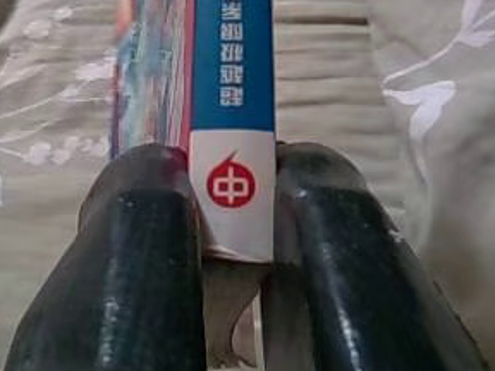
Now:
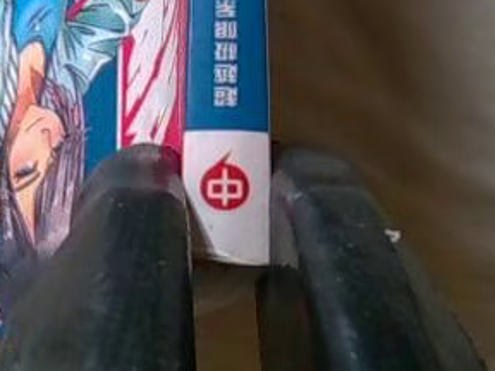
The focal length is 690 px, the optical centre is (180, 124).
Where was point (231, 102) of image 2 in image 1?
moved
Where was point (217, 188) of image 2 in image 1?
moved
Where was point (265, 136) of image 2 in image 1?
on the gripper
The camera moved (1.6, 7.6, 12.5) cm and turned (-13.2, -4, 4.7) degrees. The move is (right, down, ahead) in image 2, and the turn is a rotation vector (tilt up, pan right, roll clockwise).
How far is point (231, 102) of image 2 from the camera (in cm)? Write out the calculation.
Same point in image 1: it moved, so can't triangulate
Estimated depth ≈ 9.1 cm
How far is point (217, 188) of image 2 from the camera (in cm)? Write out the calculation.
Same point in image 1: it moved, so can't triangulate
Estimated depth ≈ 8.6 cm
